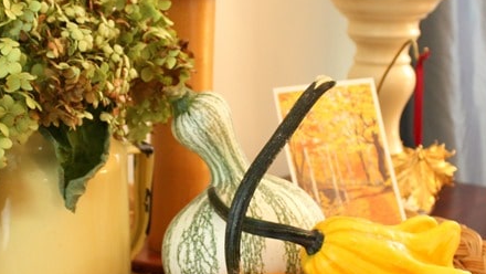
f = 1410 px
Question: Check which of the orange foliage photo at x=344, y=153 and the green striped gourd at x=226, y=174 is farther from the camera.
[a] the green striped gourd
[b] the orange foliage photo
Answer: [b]

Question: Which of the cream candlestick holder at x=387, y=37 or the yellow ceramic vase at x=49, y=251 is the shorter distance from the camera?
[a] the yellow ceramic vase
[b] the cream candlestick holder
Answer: [a]

